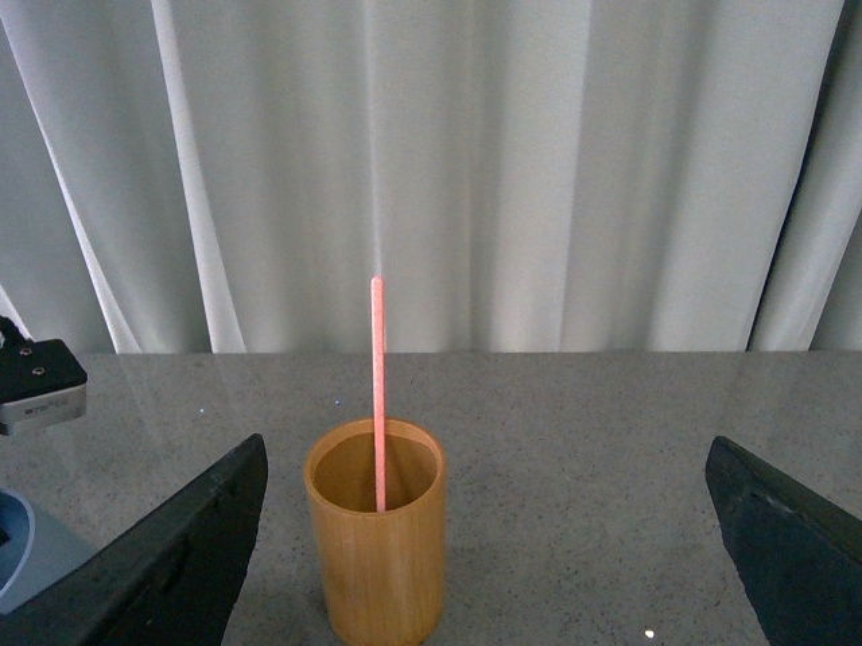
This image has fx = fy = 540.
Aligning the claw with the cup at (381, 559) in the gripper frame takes 35 millimeters left and 186 millimeters down.
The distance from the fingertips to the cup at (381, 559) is 221 millimeters.
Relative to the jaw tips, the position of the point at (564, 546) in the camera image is lower.
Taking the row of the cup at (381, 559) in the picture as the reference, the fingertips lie above it.
